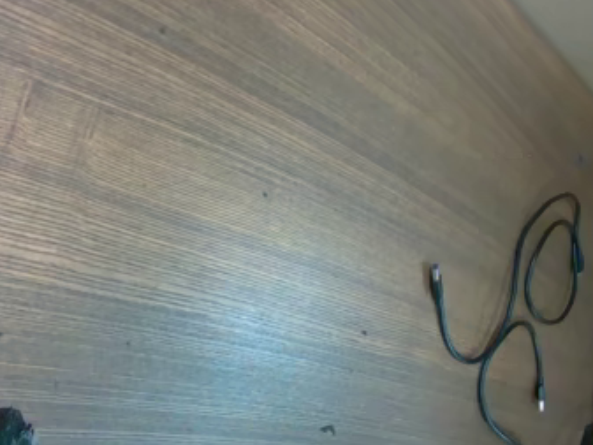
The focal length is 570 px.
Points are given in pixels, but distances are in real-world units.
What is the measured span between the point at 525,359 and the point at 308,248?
0.376 meters

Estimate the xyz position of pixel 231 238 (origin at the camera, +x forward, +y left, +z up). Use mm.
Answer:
(391, 44, -11)

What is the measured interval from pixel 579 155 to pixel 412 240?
34.5 centimetres

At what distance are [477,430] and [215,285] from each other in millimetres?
384

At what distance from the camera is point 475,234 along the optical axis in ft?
1.912

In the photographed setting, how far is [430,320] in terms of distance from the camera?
0.541 meters

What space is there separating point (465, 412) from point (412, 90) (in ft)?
1.107

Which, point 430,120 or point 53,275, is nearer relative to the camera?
point 53,275

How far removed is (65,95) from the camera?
1.041 feet

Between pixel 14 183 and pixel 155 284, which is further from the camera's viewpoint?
pixel 155 284

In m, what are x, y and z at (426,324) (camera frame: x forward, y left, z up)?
(0.537, -0.124, -0.097)

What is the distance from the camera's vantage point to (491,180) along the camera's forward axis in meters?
0.593

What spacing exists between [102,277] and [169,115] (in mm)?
106

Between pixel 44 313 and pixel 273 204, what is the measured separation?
0.168 m

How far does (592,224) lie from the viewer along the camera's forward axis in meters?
0.759

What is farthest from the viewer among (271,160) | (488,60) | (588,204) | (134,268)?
(588,204)

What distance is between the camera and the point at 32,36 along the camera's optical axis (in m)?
0.305

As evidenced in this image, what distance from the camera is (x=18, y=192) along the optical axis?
0.997 feet

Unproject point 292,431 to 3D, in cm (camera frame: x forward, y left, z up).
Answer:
(43.7, 0.3, -16.2)

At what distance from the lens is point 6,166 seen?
0.300 metres

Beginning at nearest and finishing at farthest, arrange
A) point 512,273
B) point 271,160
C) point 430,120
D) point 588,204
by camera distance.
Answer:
point 271,160
point 430,120
point 512,273
point 588,204

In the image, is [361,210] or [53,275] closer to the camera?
[53,275]

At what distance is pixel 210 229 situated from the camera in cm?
38.0
